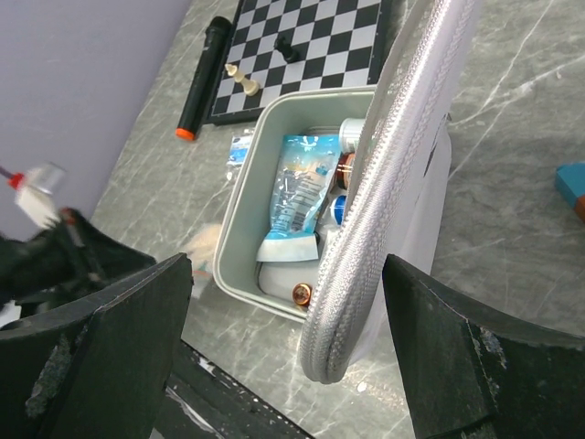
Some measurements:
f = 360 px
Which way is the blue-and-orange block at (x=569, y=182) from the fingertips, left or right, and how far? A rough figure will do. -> About 24 cm right, I think.
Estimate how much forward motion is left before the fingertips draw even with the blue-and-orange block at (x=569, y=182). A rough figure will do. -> Estimated 14 cm.
